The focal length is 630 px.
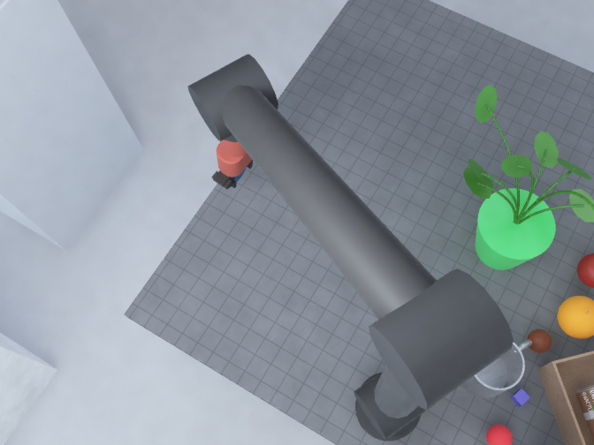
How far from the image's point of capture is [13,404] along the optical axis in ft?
5.737

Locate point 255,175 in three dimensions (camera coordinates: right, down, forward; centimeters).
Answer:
(-7.7, -8.9, 119.6)

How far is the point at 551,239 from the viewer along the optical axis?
997 mm

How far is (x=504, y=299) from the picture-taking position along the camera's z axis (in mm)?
1079

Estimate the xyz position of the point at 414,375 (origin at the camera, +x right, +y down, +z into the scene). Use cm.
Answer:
(8.8, 11.5, 47.2)

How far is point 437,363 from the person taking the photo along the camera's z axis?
0.475m

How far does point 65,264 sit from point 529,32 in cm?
177.4

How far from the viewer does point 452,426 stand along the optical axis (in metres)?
1.006

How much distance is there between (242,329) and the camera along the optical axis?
1.086 m

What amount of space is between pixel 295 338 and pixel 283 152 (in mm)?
481

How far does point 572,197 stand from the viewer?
3.086 ft

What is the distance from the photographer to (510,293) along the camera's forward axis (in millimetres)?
1082

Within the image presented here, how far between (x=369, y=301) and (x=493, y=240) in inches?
20.48

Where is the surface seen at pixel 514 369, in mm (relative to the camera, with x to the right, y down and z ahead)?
(344, 232, 983)

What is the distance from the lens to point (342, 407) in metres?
1.027

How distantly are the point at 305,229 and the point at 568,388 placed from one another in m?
0.519
